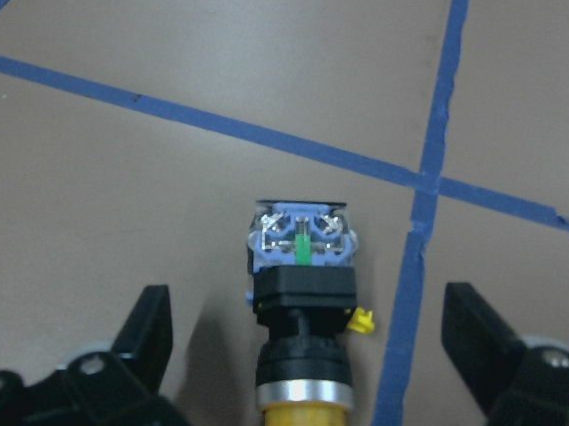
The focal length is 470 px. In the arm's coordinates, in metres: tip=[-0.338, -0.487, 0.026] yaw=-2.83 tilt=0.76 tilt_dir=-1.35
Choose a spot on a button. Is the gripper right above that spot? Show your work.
Button: pixel (302, 282)
Going straight down, the gripper lands at: (305, 298)
Offset right in the picture ≈ -0.003 m
Offset up in the picture ≈ 0.002 m
Picture right, in the arm's axes = (cos(yaw), sin(yaw)) = (cos(-2.83), sin(-2.83)) = (-0.952, -0.307)
Picture up, in the arm's axes = (-sin(yaw), cos(yaw)) = (0.307, -0.952)
Move = offset right × picture right + offset up × picture up = -0.003 × (-0.952, -0.307) + 0.002 × (0.307, -0.952) = (0.003, -0.001) m
Goal = tip + move = (-0.338, -0.487) + (0.003, -0.001) = (-0.335, -0.488) m
Length of the move = √(0.003² + (-0.001)²) = 0.003 m
Lined up (within 0.02 m)? 0.003 < 0.02, so yes
